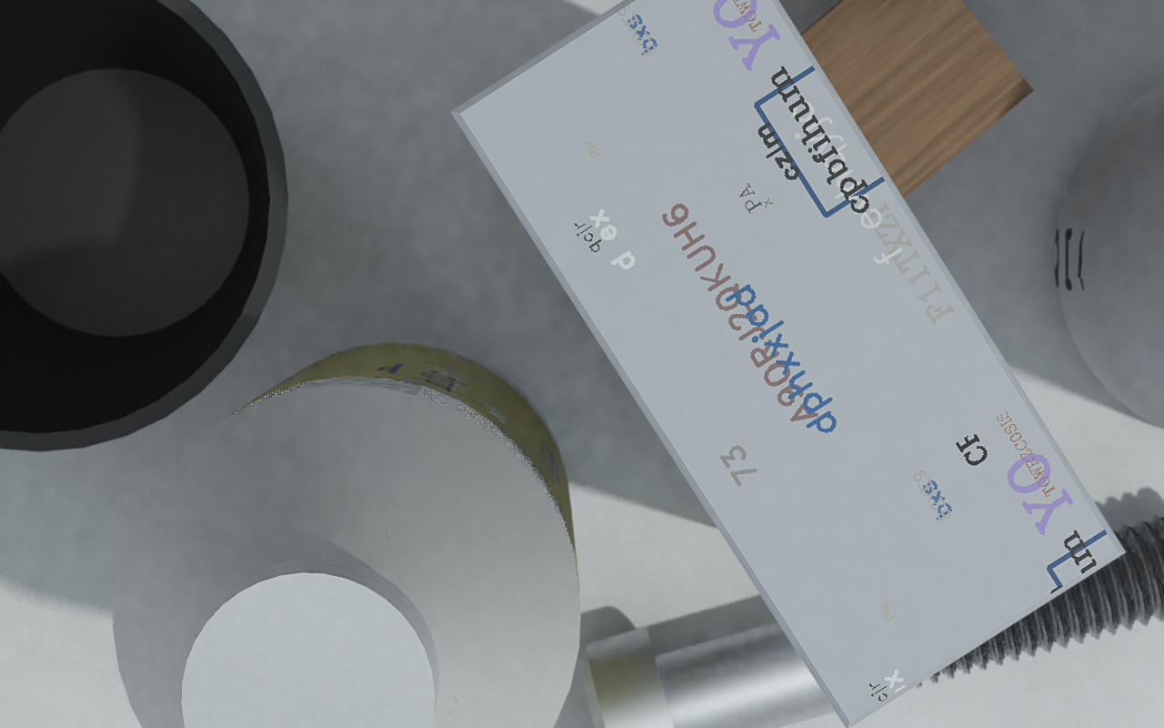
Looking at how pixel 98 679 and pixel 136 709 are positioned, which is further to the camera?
pixel 98 679

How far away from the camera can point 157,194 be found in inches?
18.03

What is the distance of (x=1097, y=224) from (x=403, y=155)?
0.13 meters

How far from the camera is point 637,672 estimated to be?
0.44 metres

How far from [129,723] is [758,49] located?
0.795ft

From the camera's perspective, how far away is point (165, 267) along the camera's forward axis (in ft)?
1.50

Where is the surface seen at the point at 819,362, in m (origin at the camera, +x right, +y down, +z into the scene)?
(0.028, 0.000, 0.284)

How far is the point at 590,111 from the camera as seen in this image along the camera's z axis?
0.923 feet

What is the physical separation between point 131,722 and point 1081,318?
20.0 cm

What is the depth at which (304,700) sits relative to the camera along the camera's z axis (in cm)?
28.2

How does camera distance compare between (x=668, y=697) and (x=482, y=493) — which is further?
(x=668, y=697)

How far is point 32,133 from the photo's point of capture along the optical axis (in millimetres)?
457

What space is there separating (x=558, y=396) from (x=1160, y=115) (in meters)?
0.13

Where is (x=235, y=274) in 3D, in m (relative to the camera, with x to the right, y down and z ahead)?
(-0.065, -0.017, 0.444)

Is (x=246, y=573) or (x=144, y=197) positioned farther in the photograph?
(x=144, y=197)

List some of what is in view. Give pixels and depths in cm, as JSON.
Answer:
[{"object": "box", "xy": [790, 338], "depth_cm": 28.3}]

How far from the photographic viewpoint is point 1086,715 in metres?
0.47

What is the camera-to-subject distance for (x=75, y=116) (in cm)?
45.7
